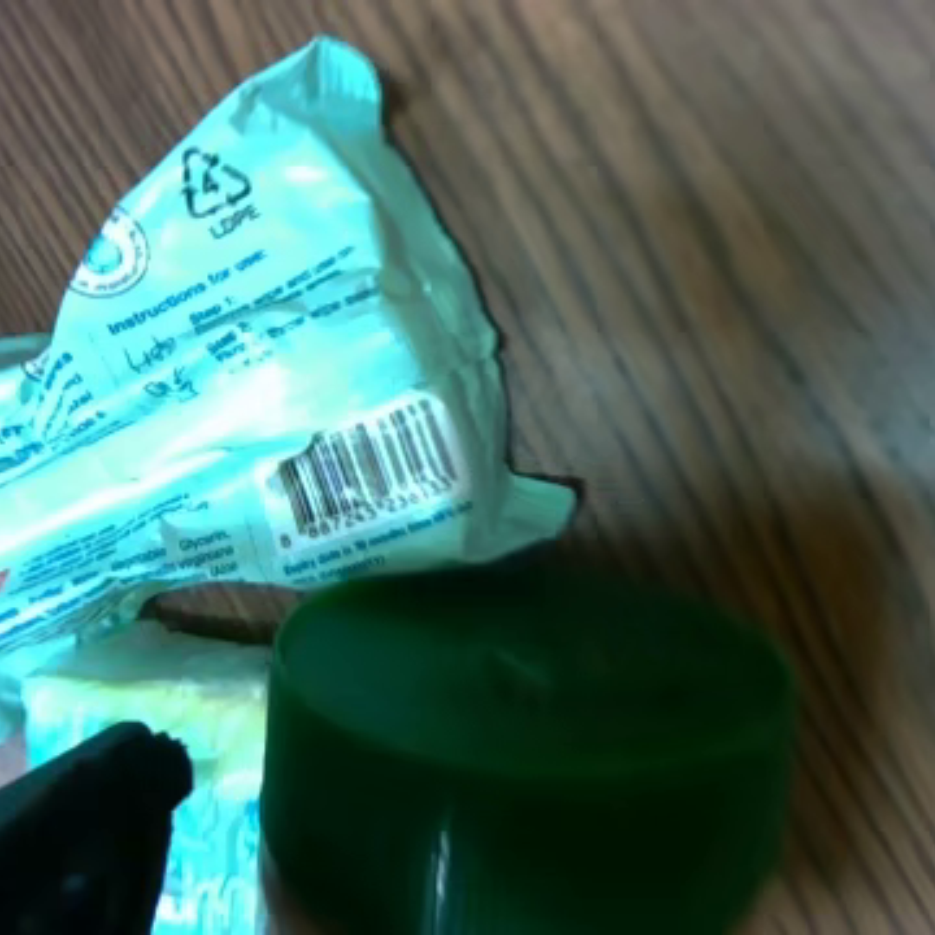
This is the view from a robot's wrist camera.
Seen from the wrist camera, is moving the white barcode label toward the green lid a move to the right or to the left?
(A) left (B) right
B
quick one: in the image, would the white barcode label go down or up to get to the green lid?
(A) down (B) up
A
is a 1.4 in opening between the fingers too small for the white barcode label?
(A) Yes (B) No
B
